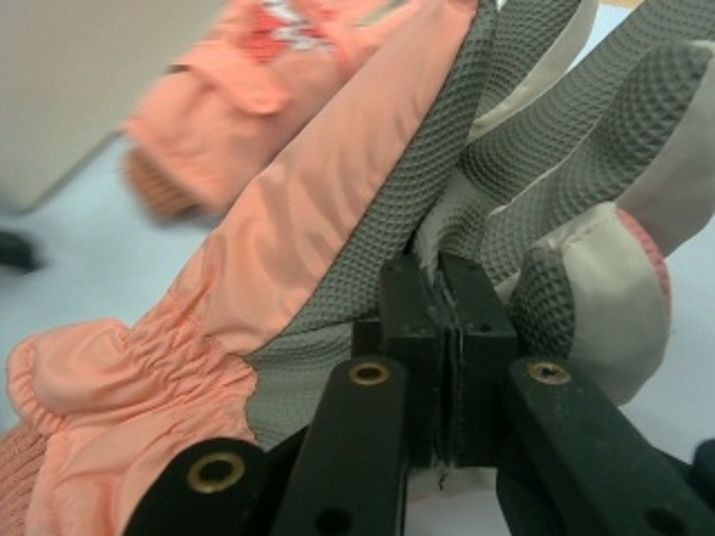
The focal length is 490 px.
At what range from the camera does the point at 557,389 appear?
6.4 cm

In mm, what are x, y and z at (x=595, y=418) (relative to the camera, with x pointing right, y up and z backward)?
(30, -19, -58)

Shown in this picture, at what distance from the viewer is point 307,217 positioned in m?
0.123

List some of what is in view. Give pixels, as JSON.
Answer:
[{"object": "salmon-pink padded glove", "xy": [282, 257]}]

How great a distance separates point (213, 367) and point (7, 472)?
79 millimetres

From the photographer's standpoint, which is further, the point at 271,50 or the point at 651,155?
the point at 271,50

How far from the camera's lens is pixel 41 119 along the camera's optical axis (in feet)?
0.946

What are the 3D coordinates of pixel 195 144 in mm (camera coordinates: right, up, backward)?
(-77, 59, -236)

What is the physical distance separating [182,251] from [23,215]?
0.406 ft

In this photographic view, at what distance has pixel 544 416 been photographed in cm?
6.0

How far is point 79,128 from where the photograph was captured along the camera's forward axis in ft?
1.001

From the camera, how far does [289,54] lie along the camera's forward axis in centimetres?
24.5

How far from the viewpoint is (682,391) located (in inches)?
6.33

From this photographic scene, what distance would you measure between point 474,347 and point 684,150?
0.045 m

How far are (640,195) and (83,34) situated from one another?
317mm

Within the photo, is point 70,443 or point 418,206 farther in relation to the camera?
point 70,443

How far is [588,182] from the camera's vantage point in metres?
0.084

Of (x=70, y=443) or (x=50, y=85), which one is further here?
(x=50, y=85)
